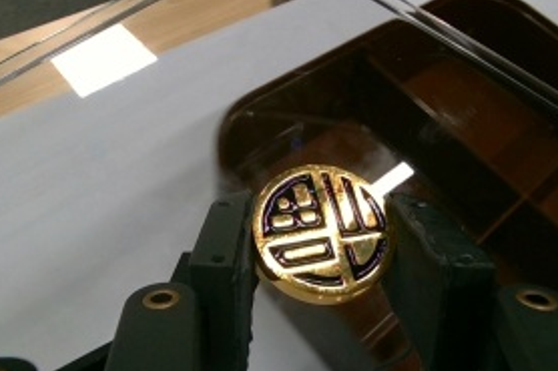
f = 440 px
Q1. Tell me if the dark raised emblem is wider than 7 cm. (yes/no)
A1. No.

Q2. The dark raised emblem is how far from the camera? Answer in centimetres. No need to be exact. Reply in plain English.
A2. The scene depth at the dark raised emblem is 10 cm.

